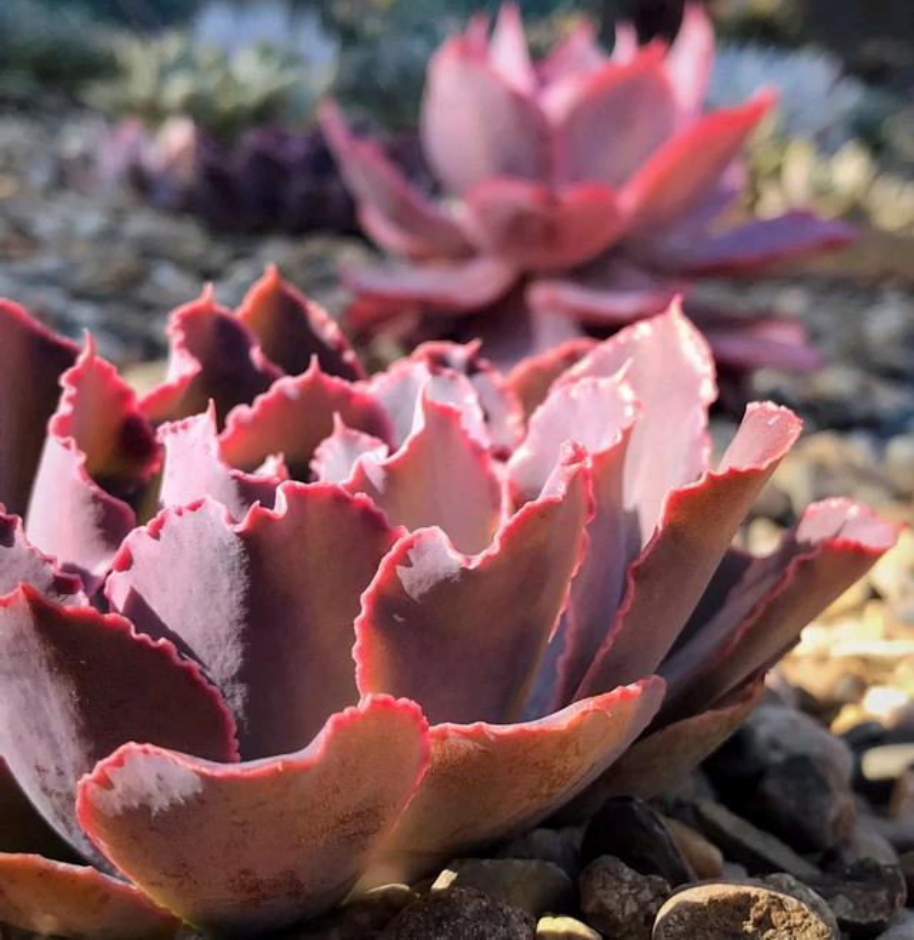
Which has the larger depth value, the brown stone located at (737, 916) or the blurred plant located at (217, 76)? The blurred plant.
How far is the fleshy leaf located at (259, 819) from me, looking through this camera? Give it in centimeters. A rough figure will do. Approx. 29 centimeters.
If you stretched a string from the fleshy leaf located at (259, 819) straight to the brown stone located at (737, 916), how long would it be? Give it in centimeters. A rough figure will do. Approx. 8 centimeters.
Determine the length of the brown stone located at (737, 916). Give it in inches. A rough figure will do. Approx. 1 inch.
